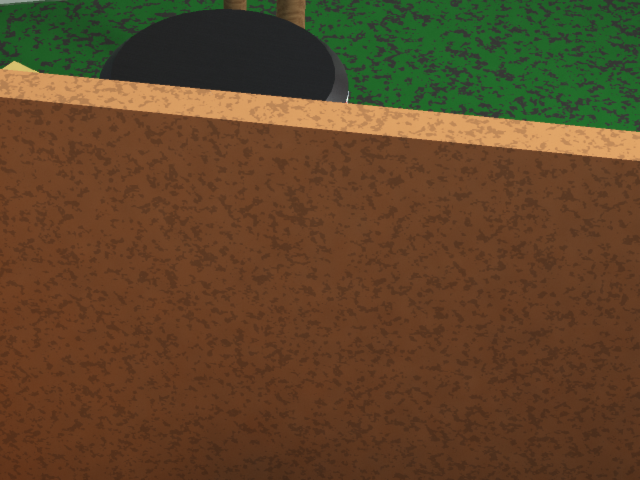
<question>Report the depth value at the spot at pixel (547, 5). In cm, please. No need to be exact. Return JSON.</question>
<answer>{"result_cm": 246}</answer>
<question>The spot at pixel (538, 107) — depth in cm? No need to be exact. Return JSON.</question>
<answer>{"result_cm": 228}</answer>
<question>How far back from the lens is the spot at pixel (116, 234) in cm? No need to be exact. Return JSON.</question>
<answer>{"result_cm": 44}</answer>
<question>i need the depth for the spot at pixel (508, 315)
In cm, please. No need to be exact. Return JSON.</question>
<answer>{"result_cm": 44}</answer>
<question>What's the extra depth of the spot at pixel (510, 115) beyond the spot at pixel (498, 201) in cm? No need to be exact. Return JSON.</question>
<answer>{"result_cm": 185}</answer>
